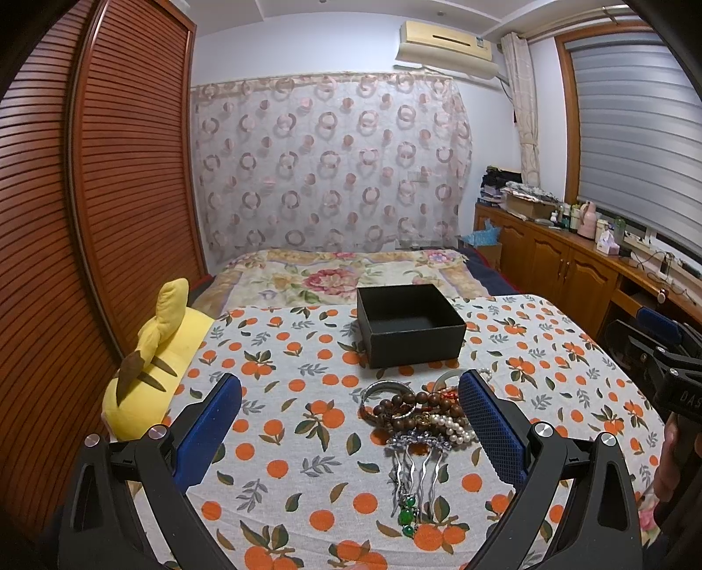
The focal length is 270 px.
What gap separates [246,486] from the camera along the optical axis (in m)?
0.19

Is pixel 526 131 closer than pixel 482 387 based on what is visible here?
No

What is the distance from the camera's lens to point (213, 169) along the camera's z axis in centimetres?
180.3

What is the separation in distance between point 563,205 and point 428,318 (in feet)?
6.20

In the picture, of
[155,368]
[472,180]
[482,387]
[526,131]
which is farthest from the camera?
[472,180]

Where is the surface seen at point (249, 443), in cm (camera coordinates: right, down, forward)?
(-10.4, 14.9, 23.6)

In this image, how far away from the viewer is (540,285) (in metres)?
1.45

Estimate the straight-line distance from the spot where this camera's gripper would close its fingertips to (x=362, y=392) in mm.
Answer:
190

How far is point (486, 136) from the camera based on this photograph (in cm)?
185.9

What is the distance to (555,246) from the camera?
4.225ft

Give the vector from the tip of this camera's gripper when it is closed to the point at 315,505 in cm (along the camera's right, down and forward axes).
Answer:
(-3.0, 14.3, 5.1)

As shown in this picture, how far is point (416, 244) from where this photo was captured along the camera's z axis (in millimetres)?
2272

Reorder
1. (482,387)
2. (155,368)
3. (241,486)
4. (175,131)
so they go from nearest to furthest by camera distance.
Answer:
(482,387) → (241,486) → (155,368) → (175,131)

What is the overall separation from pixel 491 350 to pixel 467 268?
1089mm

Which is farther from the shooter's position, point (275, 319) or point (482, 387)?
point (275, 319)

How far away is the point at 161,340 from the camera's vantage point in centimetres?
46.5

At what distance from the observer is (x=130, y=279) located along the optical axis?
0.65 metres

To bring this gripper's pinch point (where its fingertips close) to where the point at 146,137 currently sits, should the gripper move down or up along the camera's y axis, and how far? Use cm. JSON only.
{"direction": "up", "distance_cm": 62.1}

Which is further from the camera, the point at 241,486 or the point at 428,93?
the point at 428,93

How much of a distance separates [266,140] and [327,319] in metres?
1.93

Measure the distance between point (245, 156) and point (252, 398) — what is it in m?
2.08

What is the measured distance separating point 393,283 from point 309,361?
3.080 feet

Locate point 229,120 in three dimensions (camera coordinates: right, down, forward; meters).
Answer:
(-0.956, -1.410, 1.636)

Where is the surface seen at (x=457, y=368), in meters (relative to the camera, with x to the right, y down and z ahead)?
(0.143, 0.094, 0.334)

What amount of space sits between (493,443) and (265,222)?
223.8cm

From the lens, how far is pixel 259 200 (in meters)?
1.98

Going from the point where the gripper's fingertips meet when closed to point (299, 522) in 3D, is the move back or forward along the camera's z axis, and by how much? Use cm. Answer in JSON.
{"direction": "forward", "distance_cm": 3.4}
